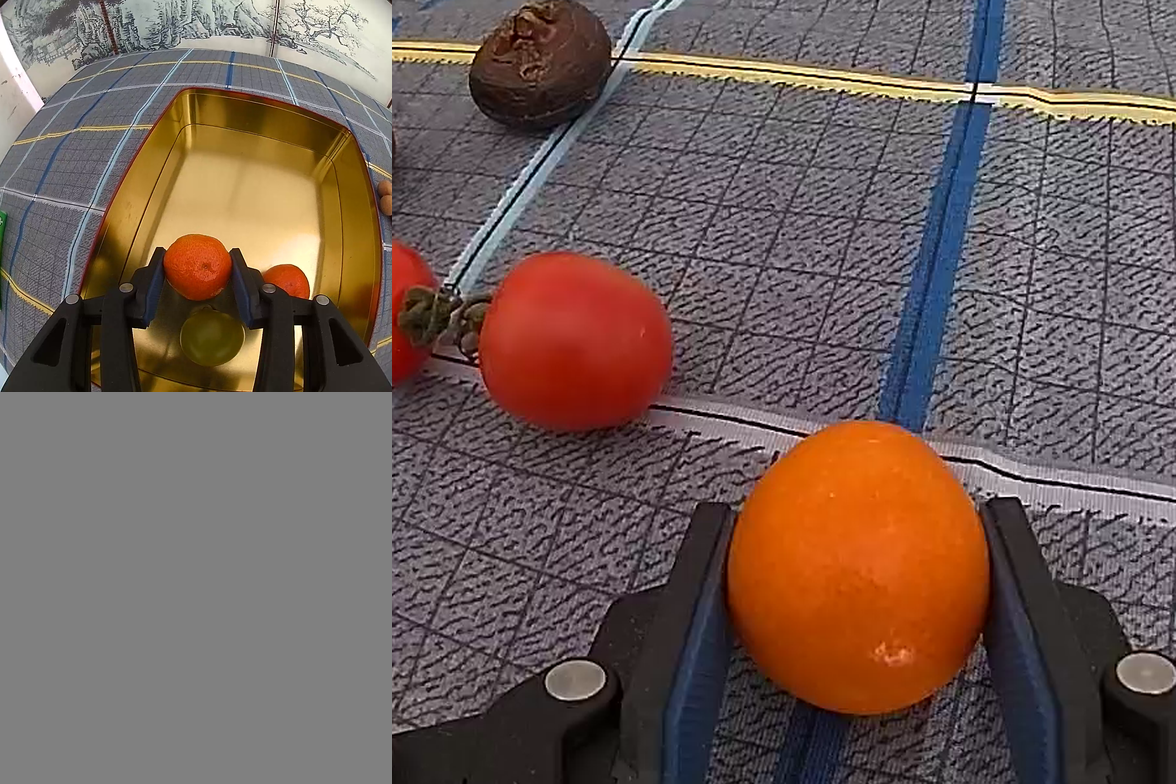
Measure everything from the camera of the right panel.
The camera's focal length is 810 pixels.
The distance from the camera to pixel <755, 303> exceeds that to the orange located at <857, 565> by 7cm.
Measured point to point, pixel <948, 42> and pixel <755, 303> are 11cm apart.
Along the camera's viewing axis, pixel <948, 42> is 21cm out.
